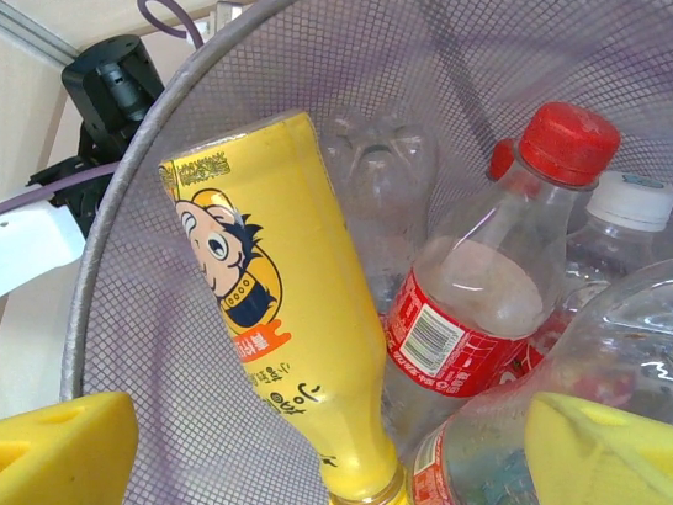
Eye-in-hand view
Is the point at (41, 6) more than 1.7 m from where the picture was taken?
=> no
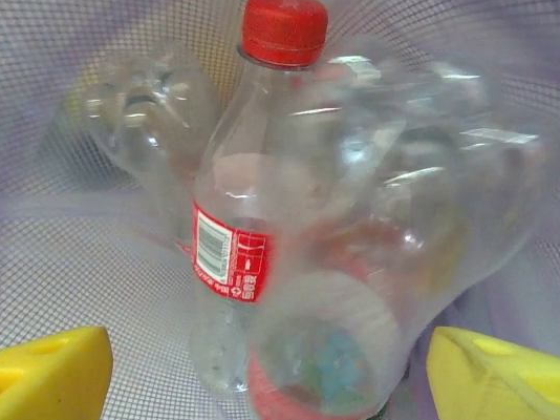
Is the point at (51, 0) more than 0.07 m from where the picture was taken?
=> yes
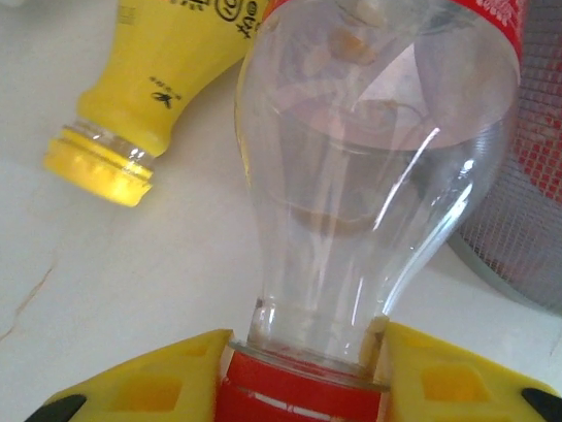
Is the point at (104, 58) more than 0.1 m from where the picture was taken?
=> yes
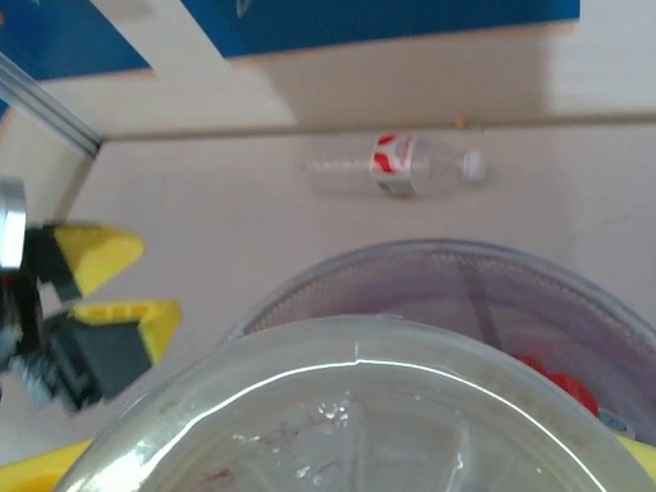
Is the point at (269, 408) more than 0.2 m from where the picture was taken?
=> no
